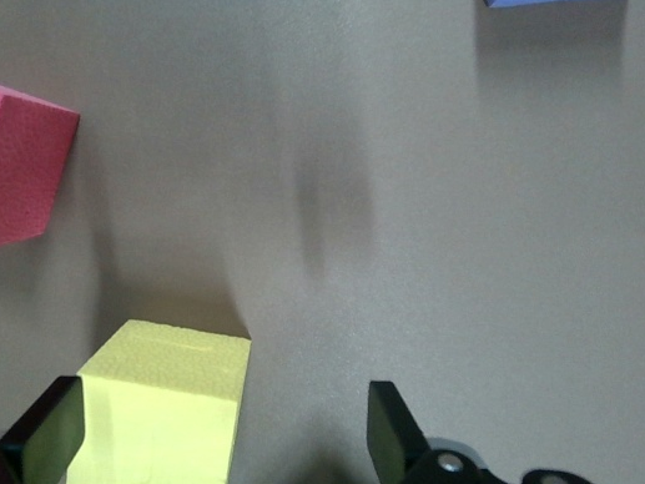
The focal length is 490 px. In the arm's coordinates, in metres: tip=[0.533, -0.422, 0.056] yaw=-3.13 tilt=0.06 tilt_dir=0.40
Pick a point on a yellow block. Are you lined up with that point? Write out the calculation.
Yellow block: pixel (162, 384)
Going straight down, the gripper lands at: (227, 401)
Error right in the image ≈ -0.023 m
Error up in the image ≈ 0.005 m
Image right, in the arm's axes = (cos(yaw), sin(yaw)) = (cos(-3.13), sin(-3.13)) = (-1.000, -0.012)
Image up, in the arm's axes = (-sin(yaw), cos(yaw)) = (0.012, -1.000)
Move = error right × image right + error up × image up = -0.023 × (-1.000, -0.012) + 0.005 × (0.012, -1.000) = (0.023, -0.005) m
Target = tip + move = (0.533, -0.422) + (0.023, -0.005) = (0.556, -0.427) m
Distance to move = √(0.023² + (-0.005)²) = 0.024 m
Lined up (within 0.02 m)? 0.024 ≥ 0.02, so no
